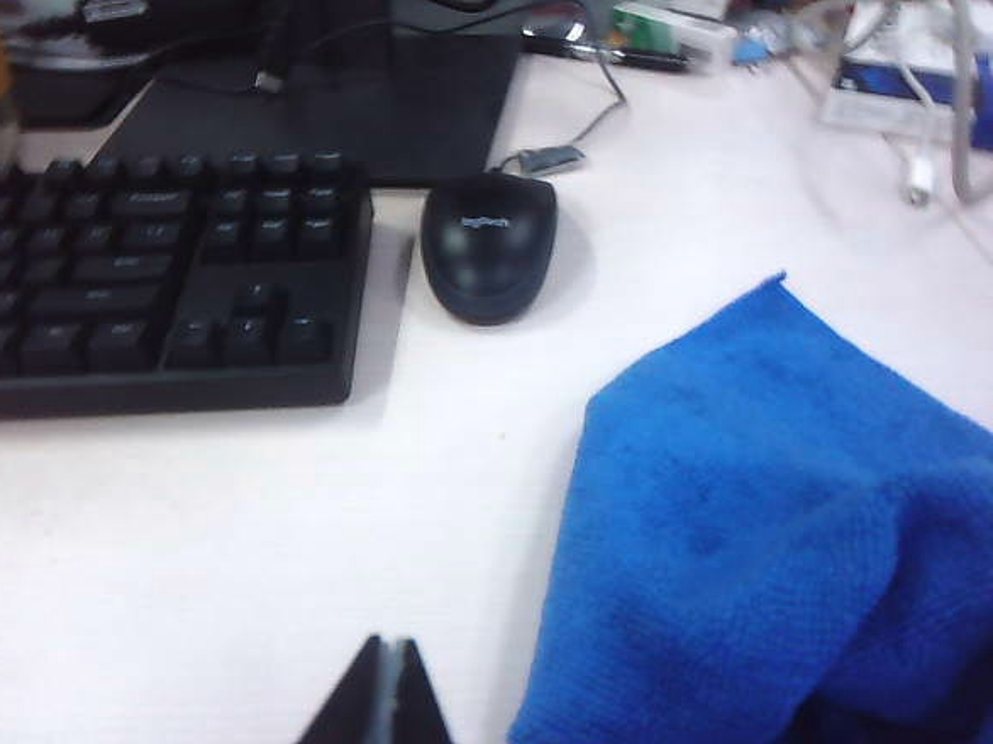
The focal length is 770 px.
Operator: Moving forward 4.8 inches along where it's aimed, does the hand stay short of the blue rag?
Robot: nope
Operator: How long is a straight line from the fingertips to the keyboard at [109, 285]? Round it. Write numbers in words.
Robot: ten inches
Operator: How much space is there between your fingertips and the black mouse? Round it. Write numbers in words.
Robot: ten inches
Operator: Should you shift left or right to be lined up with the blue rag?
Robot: right
